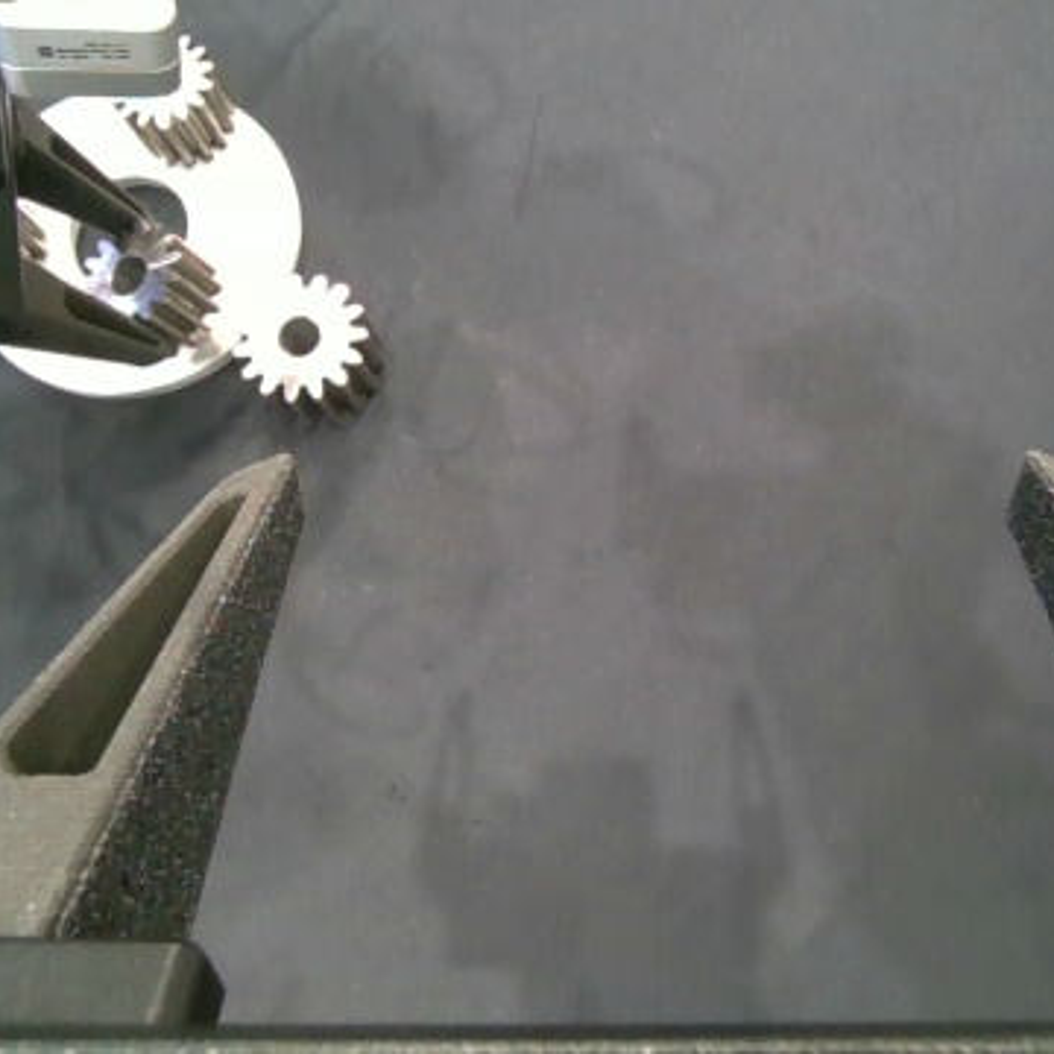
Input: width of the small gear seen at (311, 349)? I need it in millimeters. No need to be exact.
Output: 55
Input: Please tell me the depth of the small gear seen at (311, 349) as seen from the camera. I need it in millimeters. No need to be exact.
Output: 376
